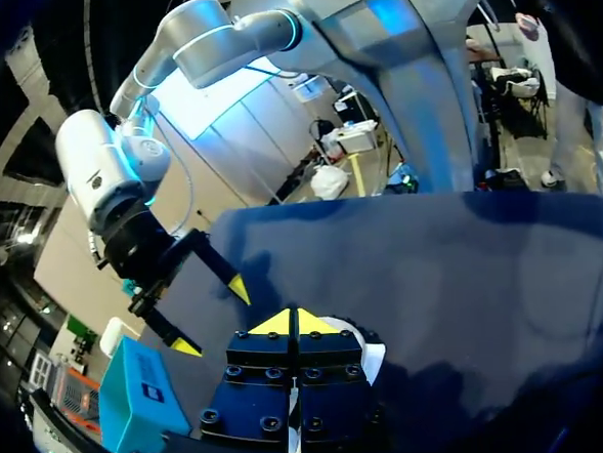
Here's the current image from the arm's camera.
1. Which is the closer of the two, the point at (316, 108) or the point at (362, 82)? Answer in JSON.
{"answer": "point at (362, 82)"}
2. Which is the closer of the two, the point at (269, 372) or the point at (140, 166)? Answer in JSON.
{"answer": "point at (269, 372)"}
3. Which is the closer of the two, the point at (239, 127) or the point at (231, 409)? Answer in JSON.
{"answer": "point at (231, 409)"}
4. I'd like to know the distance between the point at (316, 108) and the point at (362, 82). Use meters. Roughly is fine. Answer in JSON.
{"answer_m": 2.43}
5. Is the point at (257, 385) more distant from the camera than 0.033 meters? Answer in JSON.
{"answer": true}
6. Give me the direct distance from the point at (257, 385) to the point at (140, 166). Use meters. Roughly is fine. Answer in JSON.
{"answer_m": 0.34}
